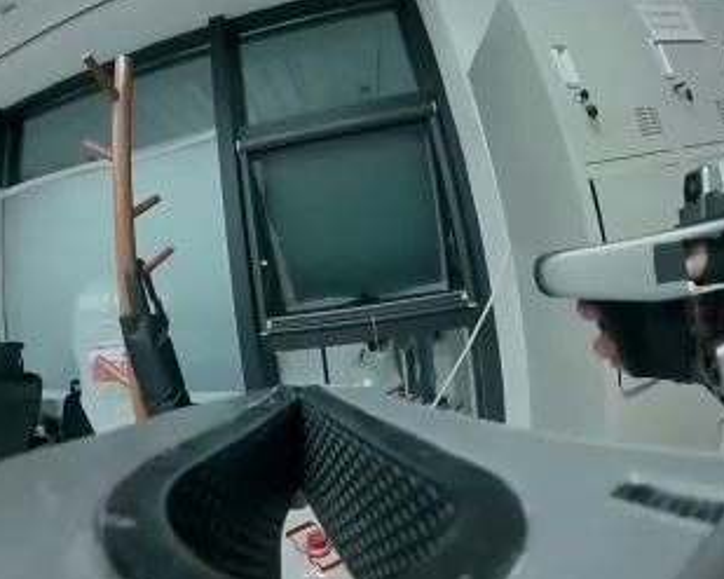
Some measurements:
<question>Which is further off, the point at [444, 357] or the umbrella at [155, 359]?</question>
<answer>the point at [444, 357]</answer>
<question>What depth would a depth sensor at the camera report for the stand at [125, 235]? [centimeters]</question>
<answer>~48.2 cm</answer>
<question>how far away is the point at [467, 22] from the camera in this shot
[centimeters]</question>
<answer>~106.4 cm</answer>
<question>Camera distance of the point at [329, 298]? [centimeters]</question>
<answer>~165.7 cm</answer>
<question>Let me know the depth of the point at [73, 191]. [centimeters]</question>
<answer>~147.6 cm</answer>
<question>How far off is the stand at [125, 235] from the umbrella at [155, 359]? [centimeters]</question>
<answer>~20.6 cm</answer>
